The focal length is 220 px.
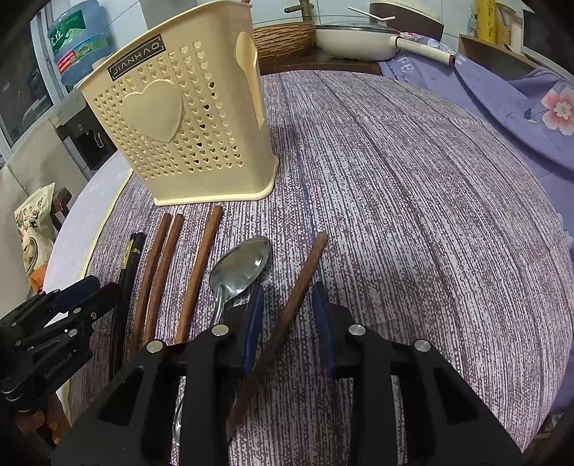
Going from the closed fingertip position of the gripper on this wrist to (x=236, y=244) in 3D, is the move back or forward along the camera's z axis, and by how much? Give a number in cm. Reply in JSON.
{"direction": "forward", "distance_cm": 3.0}

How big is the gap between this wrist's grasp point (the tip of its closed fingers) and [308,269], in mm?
19

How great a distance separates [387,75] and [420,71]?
0.342ft

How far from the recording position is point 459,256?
0.12 meters

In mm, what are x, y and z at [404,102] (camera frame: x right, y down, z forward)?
(192, -210, 277)

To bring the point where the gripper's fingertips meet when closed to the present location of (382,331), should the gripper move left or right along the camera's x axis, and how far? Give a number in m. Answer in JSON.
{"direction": "right", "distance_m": 0.053}

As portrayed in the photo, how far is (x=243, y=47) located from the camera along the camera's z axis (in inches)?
4.00

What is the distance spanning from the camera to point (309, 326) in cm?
11.8

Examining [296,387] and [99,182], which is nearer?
[296,387]

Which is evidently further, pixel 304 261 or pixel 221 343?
pixel 304 261

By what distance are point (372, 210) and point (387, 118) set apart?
0.570 feet

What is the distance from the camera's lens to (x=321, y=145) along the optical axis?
219 mm

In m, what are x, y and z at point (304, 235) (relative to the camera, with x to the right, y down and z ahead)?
(0.012, 0.003, 0.156)

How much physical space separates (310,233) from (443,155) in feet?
0.60

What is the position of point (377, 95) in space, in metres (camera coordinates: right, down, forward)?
(0.153, -0.230, 0.300)

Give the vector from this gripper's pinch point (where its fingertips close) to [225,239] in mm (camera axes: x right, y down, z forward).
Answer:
(-48, -30, 35)

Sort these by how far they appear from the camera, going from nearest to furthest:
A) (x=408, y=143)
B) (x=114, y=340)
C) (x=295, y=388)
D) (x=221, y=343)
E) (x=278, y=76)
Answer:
(x=221, y=343)
(x=295, y=388)
(x=114, y=340)
(x=408, y=143)
(x=278, y=76)

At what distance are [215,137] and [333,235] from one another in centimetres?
10.8

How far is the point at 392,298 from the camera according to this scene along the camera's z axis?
11.8cm

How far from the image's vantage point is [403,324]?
107 mm

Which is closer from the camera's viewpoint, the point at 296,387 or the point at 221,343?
the point at 221,343

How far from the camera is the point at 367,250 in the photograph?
14.0cm

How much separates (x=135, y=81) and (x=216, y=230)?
0.13 metres

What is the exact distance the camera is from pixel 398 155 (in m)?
0.20

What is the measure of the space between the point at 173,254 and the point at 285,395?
13.5 centimetres

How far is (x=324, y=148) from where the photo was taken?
8.45 inches

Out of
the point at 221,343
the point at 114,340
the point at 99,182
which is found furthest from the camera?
the point at 99,182
